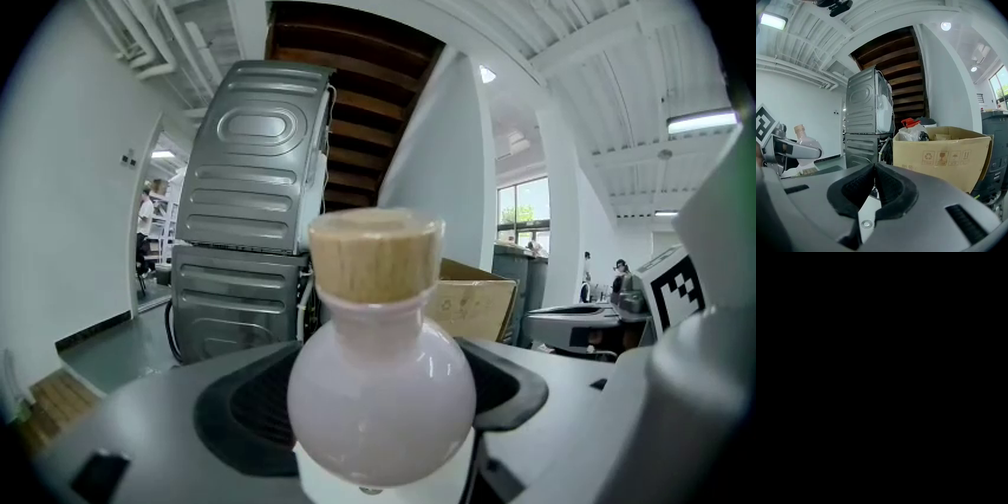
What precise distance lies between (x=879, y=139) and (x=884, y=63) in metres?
1.500

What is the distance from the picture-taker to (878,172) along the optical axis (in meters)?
0.096

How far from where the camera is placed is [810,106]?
1.422m

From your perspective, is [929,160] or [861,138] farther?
[861,138]

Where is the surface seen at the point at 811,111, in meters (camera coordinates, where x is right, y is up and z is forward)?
(-1.861, 0.406, 1.460)

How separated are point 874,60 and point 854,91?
3.355 feet

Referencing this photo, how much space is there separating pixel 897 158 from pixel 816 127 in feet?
7.324

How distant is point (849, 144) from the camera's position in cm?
87.0

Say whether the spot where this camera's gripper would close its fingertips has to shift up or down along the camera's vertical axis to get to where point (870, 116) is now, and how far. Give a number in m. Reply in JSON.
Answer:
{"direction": "up", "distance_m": 0.146}

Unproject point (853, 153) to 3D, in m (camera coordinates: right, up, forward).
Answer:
(-0.340, -0.341, 0.832)

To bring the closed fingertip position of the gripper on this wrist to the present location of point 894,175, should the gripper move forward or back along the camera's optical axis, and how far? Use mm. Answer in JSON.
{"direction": "back", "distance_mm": 31}

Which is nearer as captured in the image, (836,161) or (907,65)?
(907,65)

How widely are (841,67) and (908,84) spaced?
177.2 cm

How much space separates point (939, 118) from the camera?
1.164 m

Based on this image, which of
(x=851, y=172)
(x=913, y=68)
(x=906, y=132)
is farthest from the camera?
(x=913, y=68)

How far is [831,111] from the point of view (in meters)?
2.036

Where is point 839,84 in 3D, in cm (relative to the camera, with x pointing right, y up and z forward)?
(-124.1, 123.1, 183.0)

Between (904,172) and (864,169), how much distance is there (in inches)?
1.92

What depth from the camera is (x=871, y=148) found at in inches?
28.70

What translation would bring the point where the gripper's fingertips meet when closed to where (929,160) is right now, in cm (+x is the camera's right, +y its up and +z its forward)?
(22.7, -9.6, 17.5)

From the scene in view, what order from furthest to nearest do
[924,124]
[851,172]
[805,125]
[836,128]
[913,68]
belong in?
1. [836,128]
2. [805,125]
3. [913,68]
4. [924,124]
5. [851,172]

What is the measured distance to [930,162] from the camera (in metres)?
0.280

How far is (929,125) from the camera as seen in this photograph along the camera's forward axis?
1064mm

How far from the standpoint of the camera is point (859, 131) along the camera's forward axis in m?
0.802

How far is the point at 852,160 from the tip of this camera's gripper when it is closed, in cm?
89.1

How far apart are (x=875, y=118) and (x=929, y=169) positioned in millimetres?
596
